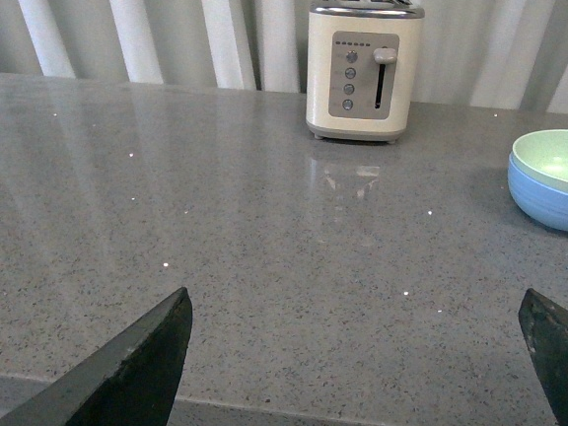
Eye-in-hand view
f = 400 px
[request] Give the lateral move that would center the gripper on the blue bowl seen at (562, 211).
1: 223 millimetres left
2: 223 millimetres right
[reply] 2: 223 millimetres right
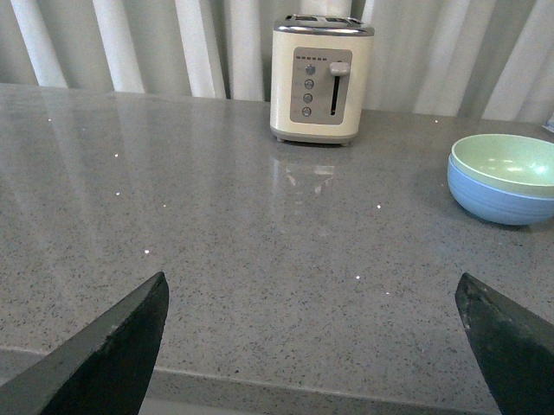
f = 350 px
[request] Give the lateral move that would center the gripper on the blue bowl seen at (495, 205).
1: 223 millimetres left
2: 223 millimetres right
[reply] 2: 223 millimetres right
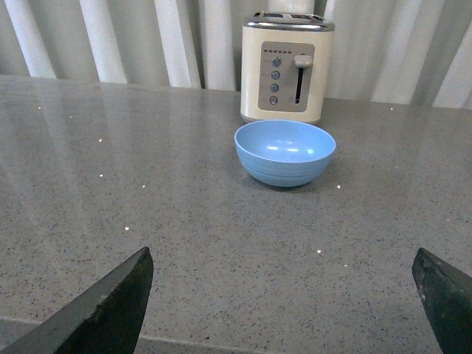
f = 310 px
[request] Give the lateral move that would center the gripper on the blue bowl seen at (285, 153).
1: 43 millimetres left
2: 43 millimetres right
[reply] 2: 43 millimetres right
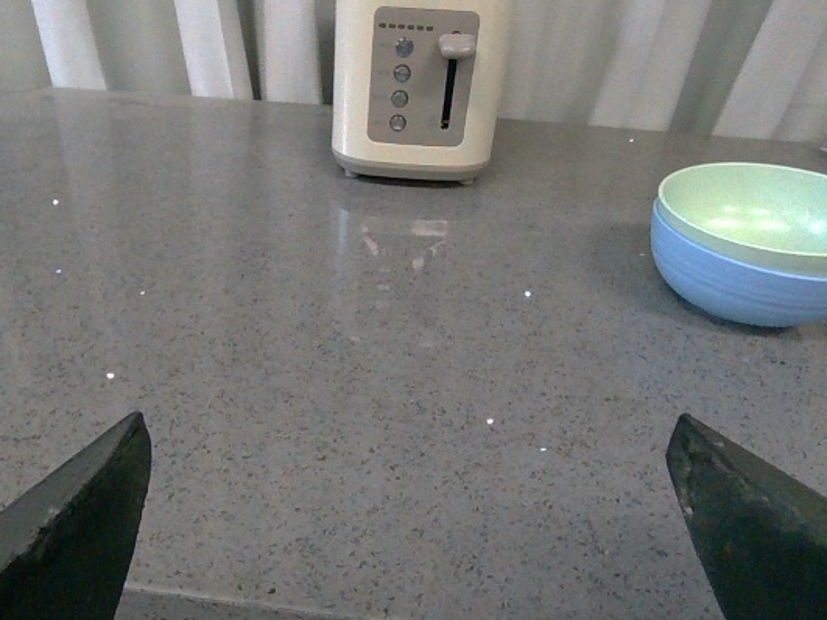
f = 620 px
[request] Give the lateral move that would center the gripper on the blue bowl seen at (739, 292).
1: 224 millimetres left
2: 224 millimetres right
[reply] 2: 224 millimetres right
